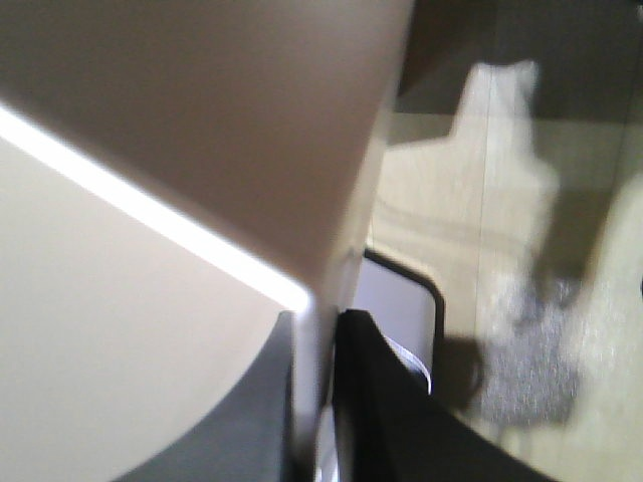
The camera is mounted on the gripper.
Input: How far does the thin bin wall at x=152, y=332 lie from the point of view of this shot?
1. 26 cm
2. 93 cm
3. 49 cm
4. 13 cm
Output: 1.
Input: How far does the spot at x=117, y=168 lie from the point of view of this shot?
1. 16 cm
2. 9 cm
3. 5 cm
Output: 2.
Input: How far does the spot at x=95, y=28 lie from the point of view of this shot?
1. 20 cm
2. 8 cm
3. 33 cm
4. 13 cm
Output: 4.
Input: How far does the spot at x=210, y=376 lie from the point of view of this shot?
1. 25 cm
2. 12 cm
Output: 1.
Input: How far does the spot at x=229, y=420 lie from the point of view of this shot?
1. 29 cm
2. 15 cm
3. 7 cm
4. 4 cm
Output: 3.
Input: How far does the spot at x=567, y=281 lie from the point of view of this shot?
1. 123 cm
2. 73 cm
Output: 2.
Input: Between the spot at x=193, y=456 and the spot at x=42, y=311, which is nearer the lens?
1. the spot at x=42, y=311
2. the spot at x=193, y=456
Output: 2.
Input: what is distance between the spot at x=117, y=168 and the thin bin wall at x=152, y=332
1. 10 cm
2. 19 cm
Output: 2.
